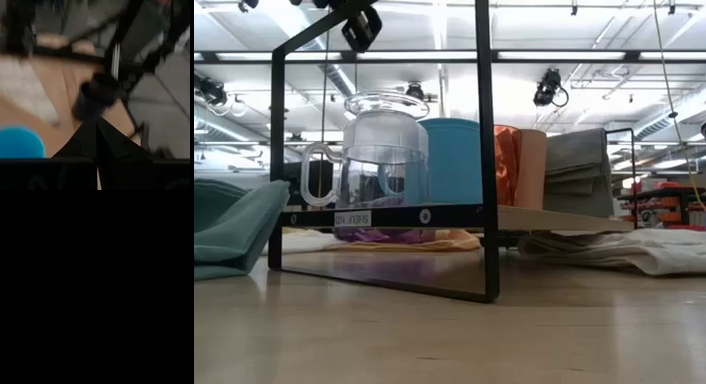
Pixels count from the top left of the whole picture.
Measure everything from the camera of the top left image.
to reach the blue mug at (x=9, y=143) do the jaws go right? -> nope
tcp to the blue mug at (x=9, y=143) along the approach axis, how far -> roughly 4.4 in
